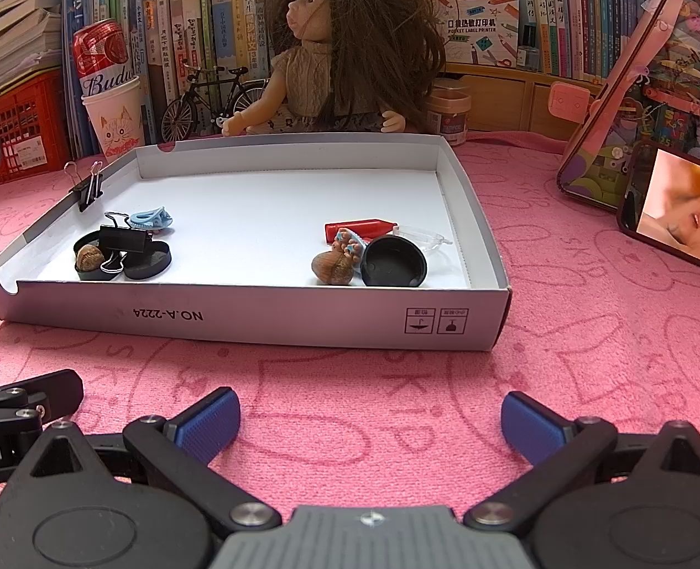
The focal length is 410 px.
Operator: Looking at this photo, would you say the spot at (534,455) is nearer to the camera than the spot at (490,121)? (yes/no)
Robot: Yes.
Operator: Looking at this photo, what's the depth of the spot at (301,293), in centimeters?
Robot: Looks like 16.8 centimetres.
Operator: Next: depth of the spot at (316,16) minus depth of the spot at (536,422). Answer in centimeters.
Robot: Around 23.0 centimetres deeper.
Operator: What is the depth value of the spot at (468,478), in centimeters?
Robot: Looks like 13.3 centimetres.
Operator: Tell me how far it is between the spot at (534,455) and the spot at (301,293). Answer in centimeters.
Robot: Around 10.8 centimetres.
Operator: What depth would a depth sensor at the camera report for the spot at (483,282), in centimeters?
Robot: Around 20.1 centimetres.
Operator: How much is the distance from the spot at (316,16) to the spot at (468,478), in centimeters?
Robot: roughly 39.3 centimetres
